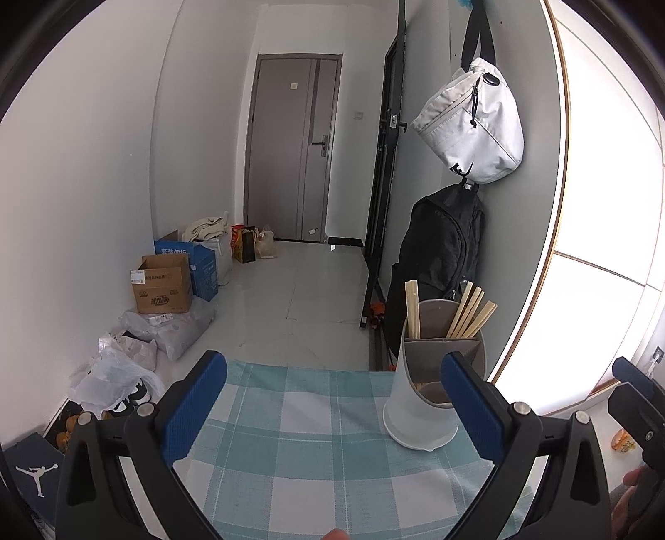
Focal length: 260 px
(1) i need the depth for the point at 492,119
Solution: about 0.330 m
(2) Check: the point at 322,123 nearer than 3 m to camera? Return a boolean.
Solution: true
